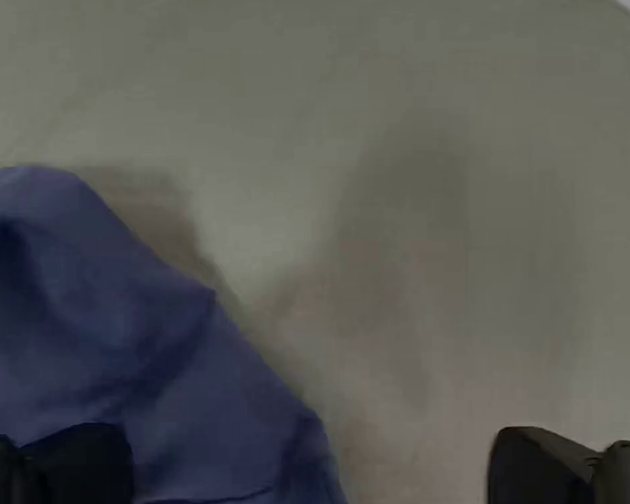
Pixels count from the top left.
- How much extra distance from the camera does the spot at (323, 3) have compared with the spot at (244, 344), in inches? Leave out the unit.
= 2.3
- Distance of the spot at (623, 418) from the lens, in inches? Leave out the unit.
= 5.0
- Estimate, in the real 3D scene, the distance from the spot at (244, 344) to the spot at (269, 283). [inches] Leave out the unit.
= 0.9
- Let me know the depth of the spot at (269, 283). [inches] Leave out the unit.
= 4.9
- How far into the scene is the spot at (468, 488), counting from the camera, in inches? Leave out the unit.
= 4.3
